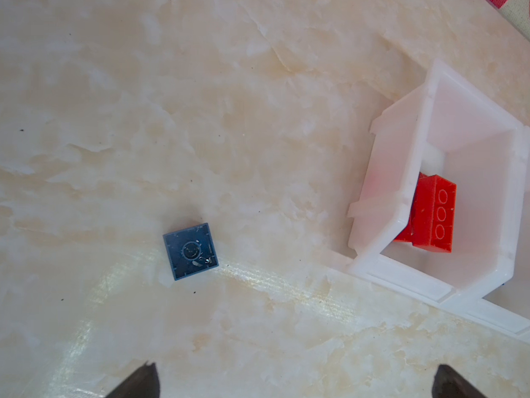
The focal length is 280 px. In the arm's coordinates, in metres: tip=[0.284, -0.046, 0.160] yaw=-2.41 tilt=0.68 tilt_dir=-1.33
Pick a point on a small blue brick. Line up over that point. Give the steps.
Small blue brick: pixel (190, 250)
Where the gripper would land: (225, 306)
Gap right in the picture ≈ -0.029 m
Gap up in the picture ≈ 0.042 m
Picture right, in the arm's axes = (cos(yaw), sin(yaw)) = (cos(-2.41), sin(-2.41)) = (-0.744, -0.668)
Picture up, in the arm's axes = (-sin(yaw), cos(yaw)) = (0.668, -0.744)
Move = gap right × picture right + gap up × picture up = -0.029 × (-0.744, -0.668) + 0.042 × (0.668, -0.744) = (0.050, -0.012) m
Target = tip + move = (0.284, -0.046) + (0.050, -0.012) = (0.334, -0.058) m
Distance to move = √(0.050² + (-0.012)²) = 0.051 m
Lined up already (within 0.02 m)? 0.051 ≥ 0.02, so no
